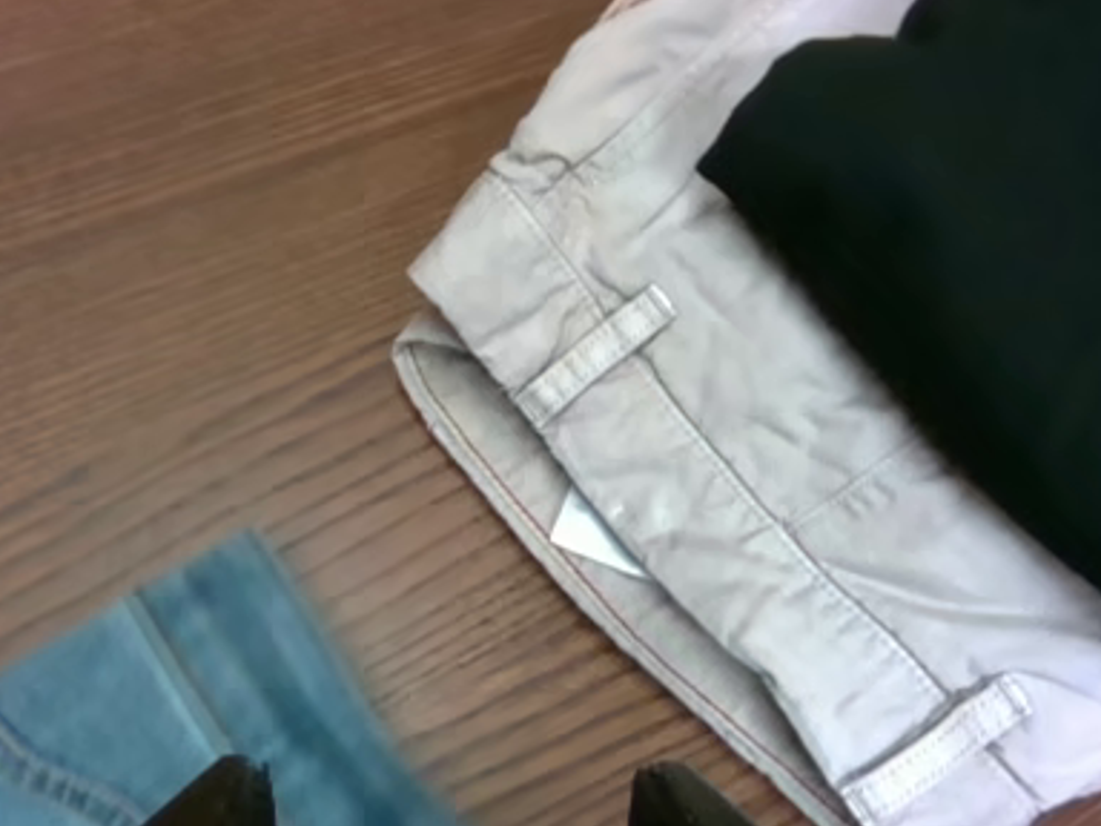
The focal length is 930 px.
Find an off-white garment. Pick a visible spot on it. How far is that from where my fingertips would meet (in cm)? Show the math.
Where the fingertips would meet: pixel (445, 808), depth ≈ 9.5 cm
Off-white garment: pixel (944, 695), depth ≈ 24.0 cm
Forward = object depth - fingertip depth = 24.0 - 9.5 = 14.5 cm
Right of the fingertips ≈ 12.9 cm
Down from the fingertips ≈ 2.5 cm
Total distance = sqrt(forward^2 + right^2 + down^2) = sqrt(14.5^2 + 12.9^2 + 2.5^2) = 19.6 cm
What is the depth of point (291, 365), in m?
0.32
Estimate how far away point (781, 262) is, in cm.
26.6
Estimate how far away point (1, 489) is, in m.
0.30
